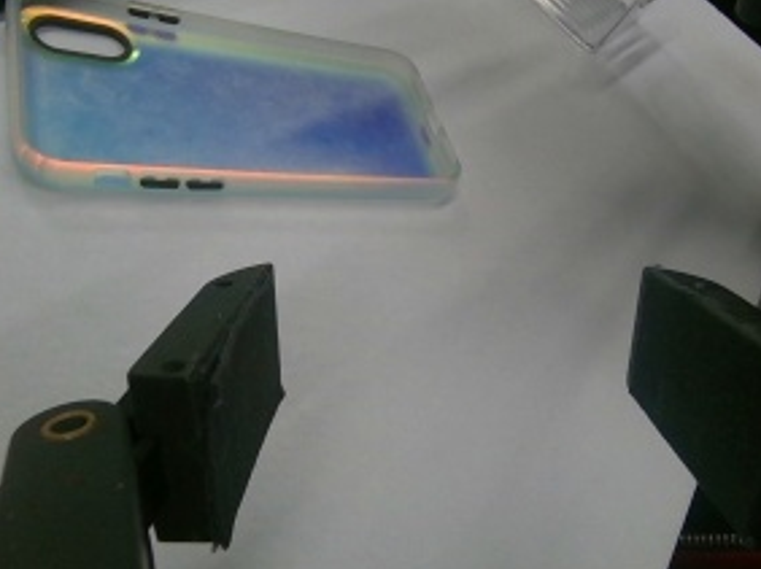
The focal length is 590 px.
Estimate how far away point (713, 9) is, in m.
0.48
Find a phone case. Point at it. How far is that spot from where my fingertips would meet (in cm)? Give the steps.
Where the fingertips would meet: at (449, 310), depth ≈ 11.2 cm
Phone case: at (222, 106), depth ≈ 20.4 cm
Ahead = object depth − fingertip depth = 20.4 − 11.2 = 9.2 cm
Right of the fingertips ≈ -7.1 cm
Down from the fingertips ≈ -6.9 cm
Straight-line distance = √(ahead² + right² + down²) = √(9.2² + (-7.1)² + (-6.9)²) = 13.5 cm
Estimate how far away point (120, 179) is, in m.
0.17
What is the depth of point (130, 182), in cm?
17.4
